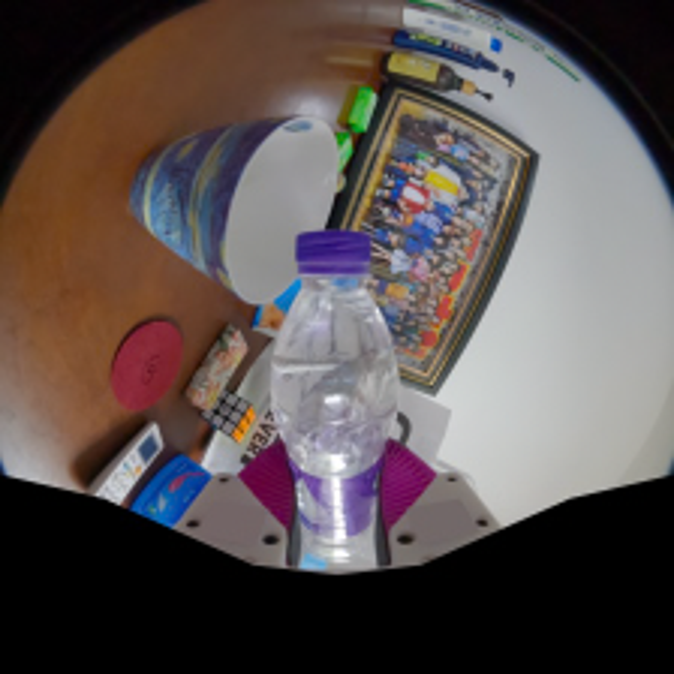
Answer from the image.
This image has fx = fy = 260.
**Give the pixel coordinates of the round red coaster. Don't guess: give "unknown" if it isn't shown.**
(154, 365)

